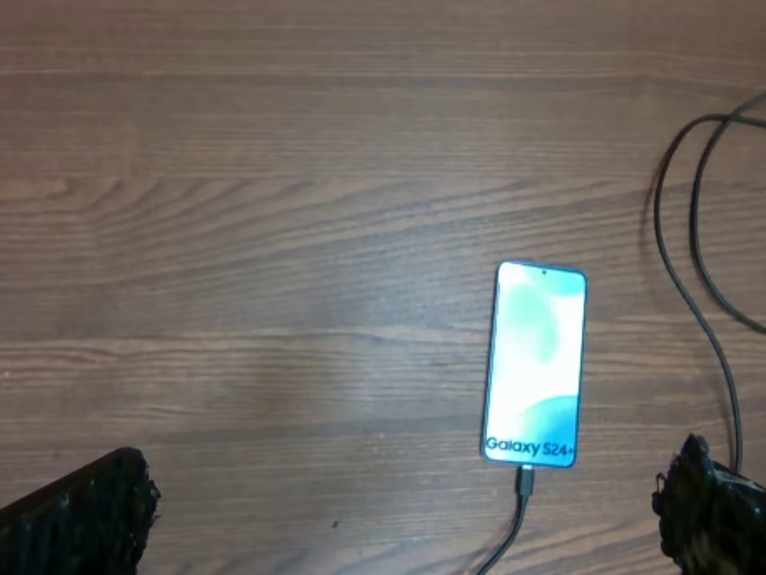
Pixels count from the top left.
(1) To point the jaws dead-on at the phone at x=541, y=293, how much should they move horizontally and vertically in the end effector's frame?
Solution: Move the gripper 10.0 centimetres to the right and 12.6 centimetres down.
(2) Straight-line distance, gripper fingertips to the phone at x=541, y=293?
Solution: Distance is 36.3 centimetres.
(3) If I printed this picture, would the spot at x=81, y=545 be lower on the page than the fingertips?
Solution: Yes.
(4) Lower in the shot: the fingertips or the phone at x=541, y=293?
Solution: In the shot, the fingertips appear lower than the phone at x=541, y=293.
